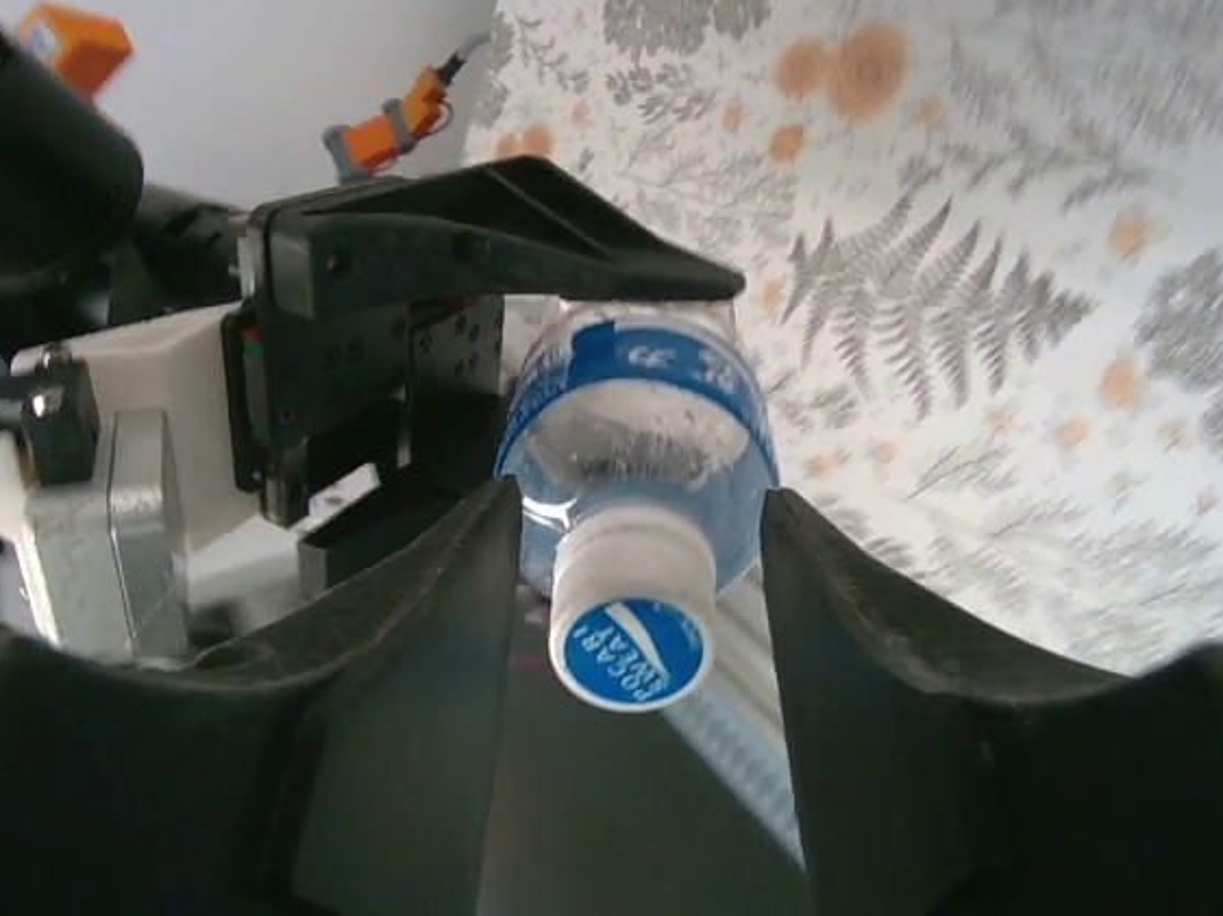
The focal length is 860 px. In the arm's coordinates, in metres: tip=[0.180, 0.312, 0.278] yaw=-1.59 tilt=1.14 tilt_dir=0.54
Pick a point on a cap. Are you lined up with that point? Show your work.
Cap: at (629, 623)
Where the gripper would land if lowered vertically: (1174, 447)
Gap right in the picture ~ 0.005 m (measured parallel to the ground, though from here the point appears left of the landing spot)
Gap up in the picture ~ -0.019 m
Picture right, in the arm's axes = (cos(yaw), sin(yaw)) = (cos(-1.59), sin(-1.59)) = (-0.019, -1.000)
Picture up, in the arm's axes = (-sin(yaw), cos(yaw)) = (1.000, -0.019)
Move = gap right * picture right + gap up * picture up = 0.005 * (-0.019, -1.000) + (-0.019) * (1.000, -0.019) = (-0.019, -0.005) m
Goal = tip + move = (0.180, 0.312) + (-0.019, -0.005) = (0.161, 0.307) m
Length of the move = sqrt((-0.019)**2 + (-0.005)**2) = 0.01965 m
Lined up (within 0.02 m)? 0.01965 < 0.02, so yes
